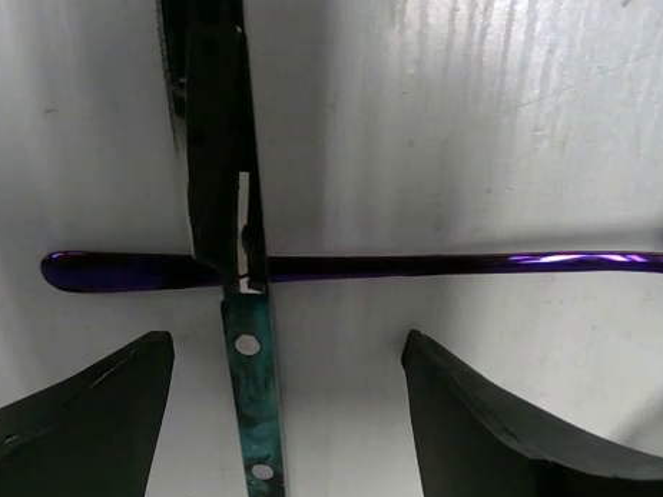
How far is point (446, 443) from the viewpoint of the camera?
0.104 metres

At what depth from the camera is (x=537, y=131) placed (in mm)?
123

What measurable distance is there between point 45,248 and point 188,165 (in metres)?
0.046

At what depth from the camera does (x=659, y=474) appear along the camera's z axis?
60 mm

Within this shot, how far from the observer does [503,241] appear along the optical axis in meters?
0.134

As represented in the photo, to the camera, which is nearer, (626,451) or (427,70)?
(626,451)

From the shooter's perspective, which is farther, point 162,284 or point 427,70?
point 162,284

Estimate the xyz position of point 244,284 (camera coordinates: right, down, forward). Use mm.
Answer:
(-21, 9, 134)

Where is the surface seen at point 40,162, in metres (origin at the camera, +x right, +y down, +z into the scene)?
(-0.067, -0.020, 0.128)

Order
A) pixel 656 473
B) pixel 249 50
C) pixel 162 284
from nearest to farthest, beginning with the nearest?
pixel 656 473
pixel 249 50
pixel 162 284

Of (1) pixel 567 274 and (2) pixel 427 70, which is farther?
(1) pixel 567 274

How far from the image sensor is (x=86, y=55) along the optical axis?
0.117m

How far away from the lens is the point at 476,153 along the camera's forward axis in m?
0.125

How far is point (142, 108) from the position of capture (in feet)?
0.399

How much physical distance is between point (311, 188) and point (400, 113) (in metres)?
0.025

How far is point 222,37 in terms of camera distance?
0.113m

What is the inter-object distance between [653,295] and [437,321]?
0.175 feet

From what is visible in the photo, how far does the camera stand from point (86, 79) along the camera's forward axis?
0.119 m

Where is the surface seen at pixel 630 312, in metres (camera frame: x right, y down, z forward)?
(0.076, 0.016, 0.143)

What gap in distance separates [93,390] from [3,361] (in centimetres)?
7.8

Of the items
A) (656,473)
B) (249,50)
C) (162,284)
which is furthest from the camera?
(162,284)

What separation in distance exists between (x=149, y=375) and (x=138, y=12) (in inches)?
3.06

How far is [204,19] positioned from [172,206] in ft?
0.139
